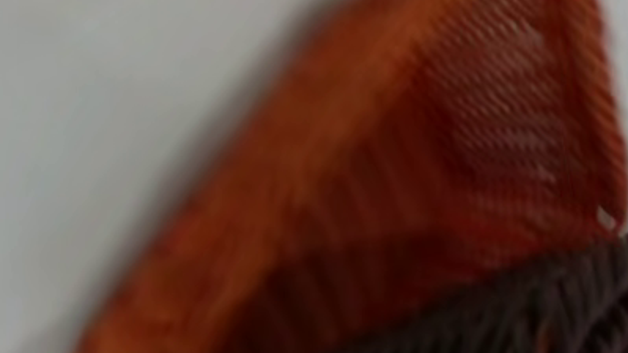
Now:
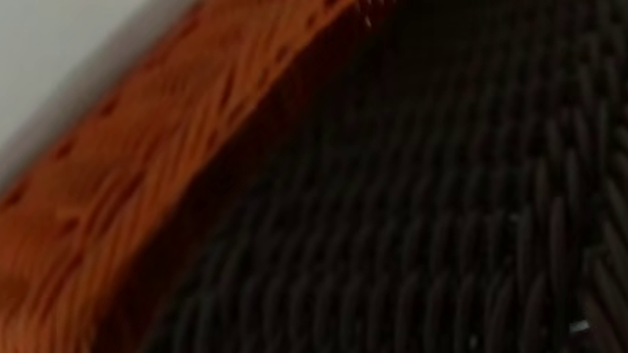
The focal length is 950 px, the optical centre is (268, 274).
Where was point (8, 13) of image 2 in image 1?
[105, 126]
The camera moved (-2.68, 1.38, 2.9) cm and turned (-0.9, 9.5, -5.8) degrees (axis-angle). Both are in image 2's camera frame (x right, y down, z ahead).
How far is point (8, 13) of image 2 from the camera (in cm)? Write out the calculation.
Match in image 1: (105, 126)
Lens distortion: small
Corrected for the turn = (105, 126) rotated by (0.9, -9.5, 5.8) degrees = (-46, 79)
Disparity in y = 79 − 13 = 66 px
Pixels from centre = 79 − 274 = -195 px
Depth = (focal length × move down − pixels from centre × move ahead) ÷ disparity = (950 × 1.38 − (-195) × 2.9) ÷ 66 = (1311 − (-565.5)) ÷ 66 = 1876.5 ÷ 66 = 28.4 cm
